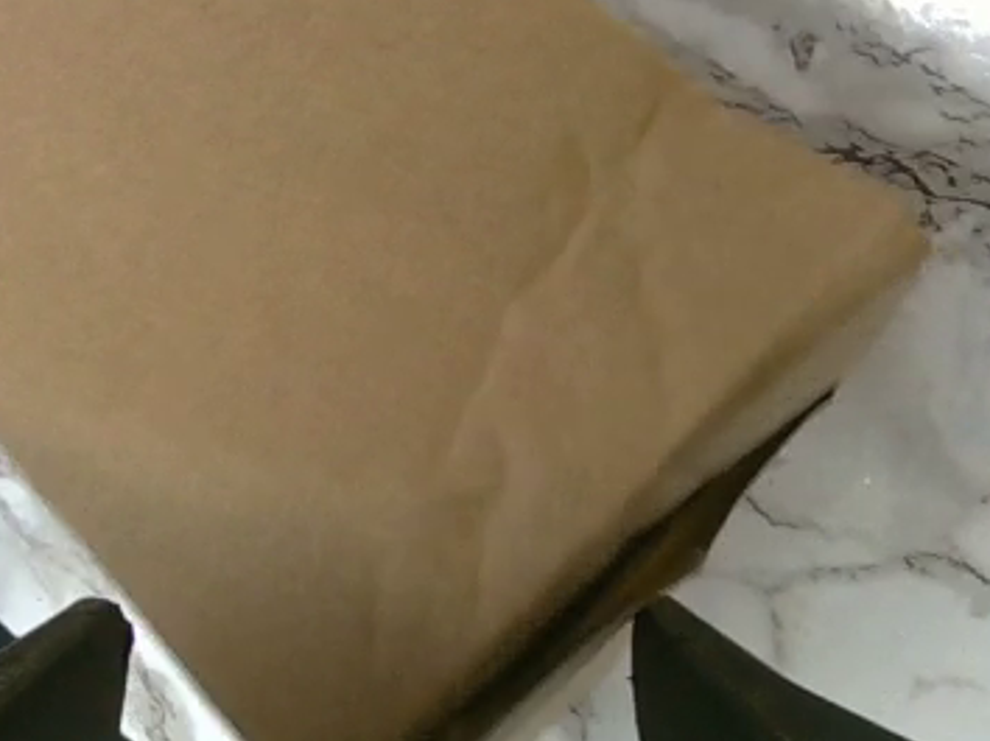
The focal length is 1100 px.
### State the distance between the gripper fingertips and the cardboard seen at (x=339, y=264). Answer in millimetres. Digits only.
51

